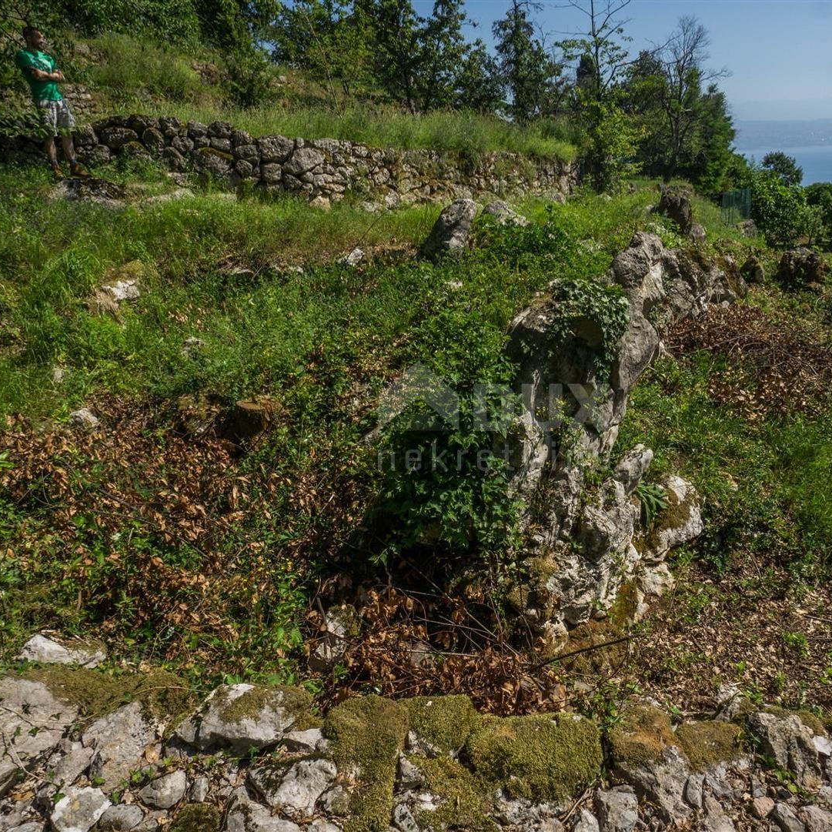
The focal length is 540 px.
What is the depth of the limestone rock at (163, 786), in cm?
235.7
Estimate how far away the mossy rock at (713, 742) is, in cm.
295.3
